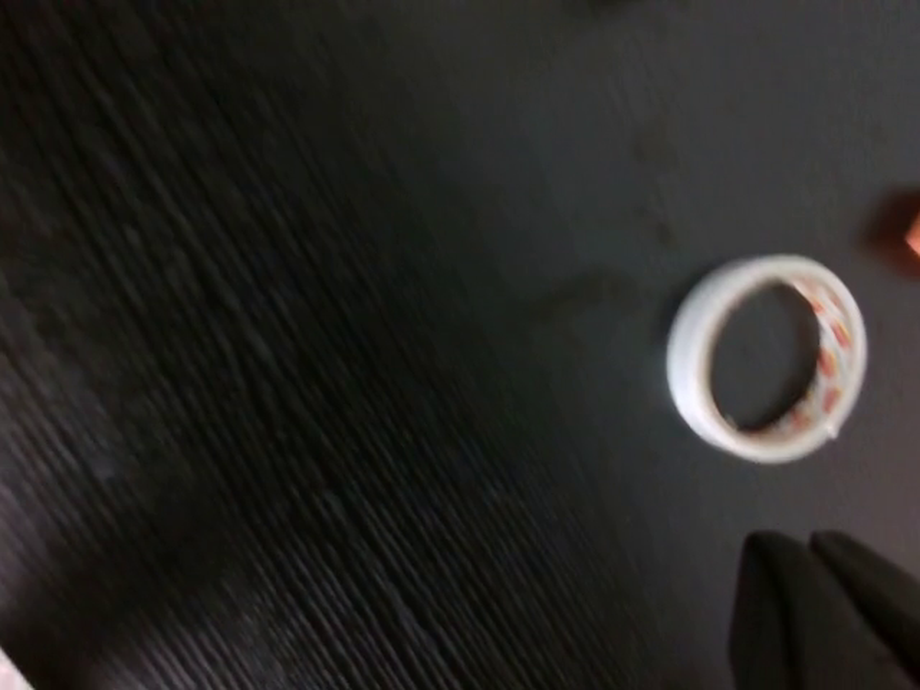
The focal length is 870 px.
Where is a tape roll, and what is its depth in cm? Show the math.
Position in the image: (815, 417)
Endpoints: (767, 258), (767, 463)
Span in pixels = 463 - 258 = 205 px
True span ≈ 9.8 cm
Depth = focal length · true span / span in pixels = 870 · 9.8 / 205 = 41.6 cm
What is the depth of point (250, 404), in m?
0.35
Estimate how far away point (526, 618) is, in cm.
40.6
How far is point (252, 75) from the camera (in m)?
0.33
